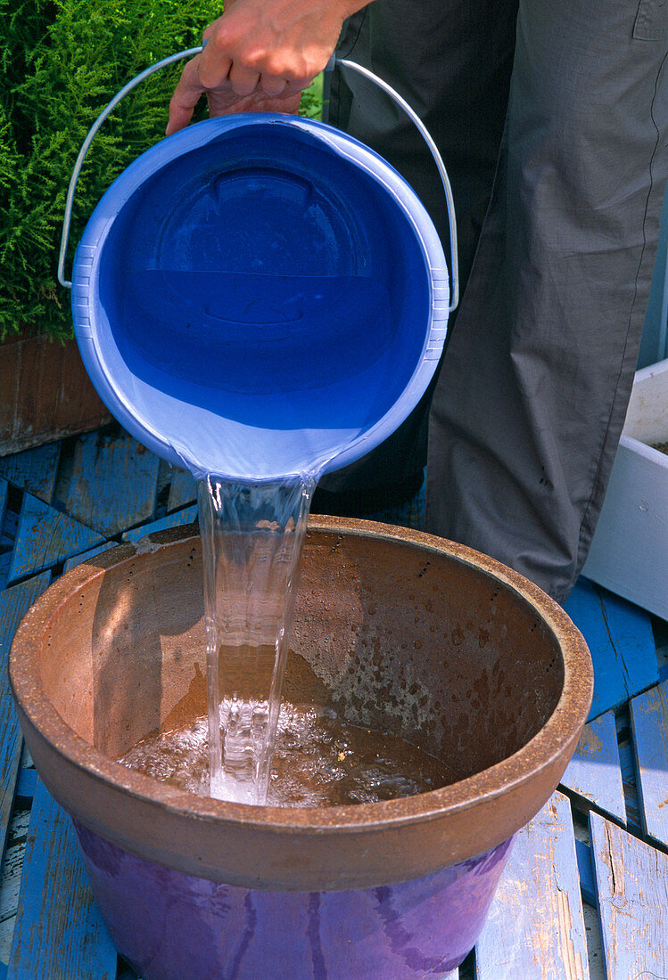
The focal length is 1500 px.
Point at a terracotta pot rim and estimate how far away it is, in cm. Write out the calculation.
Position in the image: (312, 817)
Edge pixels: (13, 692), (587, 712)
Apparent size = sqrt((587 - 13)**2 + (712 - 692)**2) = 574 px
True size ~ 44.0 cm
Depth = focal length * true size / apparent size = 1500 * 44.0 / 574 = 115.0 cm
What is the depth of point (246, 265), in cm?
144.2
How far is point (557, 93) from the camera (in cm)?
142.7
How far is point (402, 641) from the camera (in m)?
1.48
